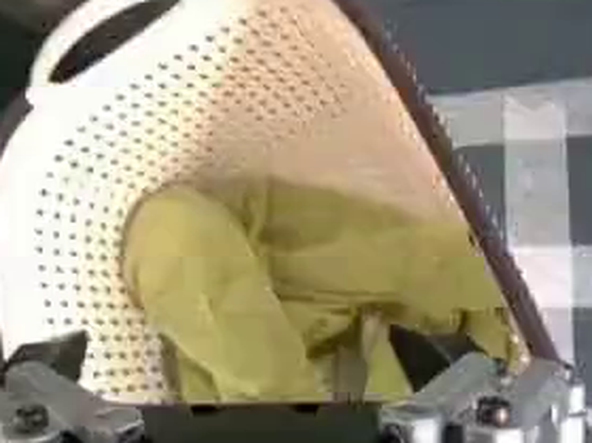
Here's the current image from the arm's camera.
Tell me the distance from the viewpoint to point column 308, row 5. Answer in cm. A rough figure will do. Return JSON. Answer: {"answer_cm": 39}
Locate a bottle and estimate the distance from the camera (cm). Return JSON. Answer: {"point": null, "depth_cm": null}
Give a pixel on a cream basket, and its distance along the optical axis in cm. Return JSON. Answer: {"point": [170, 98], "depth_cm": 48}
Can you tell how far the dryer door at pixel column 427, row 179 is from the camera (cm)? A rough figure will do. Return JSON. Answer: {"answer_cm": null}
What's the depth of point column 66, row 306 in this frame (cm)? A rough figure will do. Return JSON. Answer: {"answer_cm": 49}
